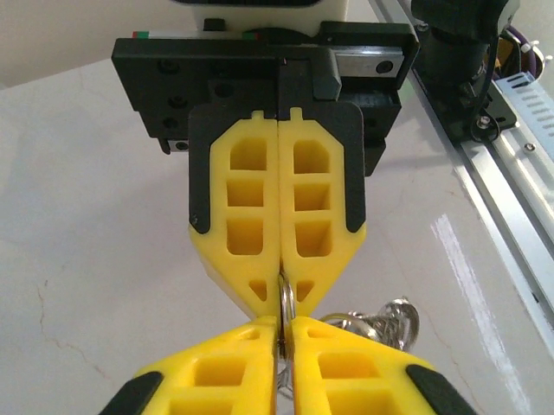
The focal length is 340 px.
Q1. Depth check: is pixel [153, 303] in front of pixel [147, 48] from the camera's point of view? Return a boolean.
A1. false

Q2. what is distance of pixel [195, 122] to the camera
I need it in millimetres. A rough figure will do. Use a full sentence.
A2. From the lens, pixel [195, 122] is about 102 mm away.

Q3. From where this photo was taken, how far away is pixel [17, 92], in millimetres? A rough figure will do. Use a full sentence.
A3. Relative to the camera, pixel [17, 92] sits at a depth of 598 mm.

Q4. Is pixel [139, 128] nearer the camera than pixel [99, 307], or is it the reverse? Use a full sentence.
A4. Between pixel [99, 307] and pixel [139, 128], the nearer to the camera turns out to be pixel [99, 307].

Q5. If I'm looking through this camera, how far away is pixel [104, 181], in millimetres? A rough figure will do. Use a full sentence.
A5. Pixel [104, 181] appears at a camera distance of 451 mm.

Q6. Checking: how far is pixel [104, 181] from pixel [195, 122], in millimetres? A rough figure will do. Use a full sentence.
A6. The segment joining pixel [104, 181] and pixel [195, 122] has a length of 406 mm.

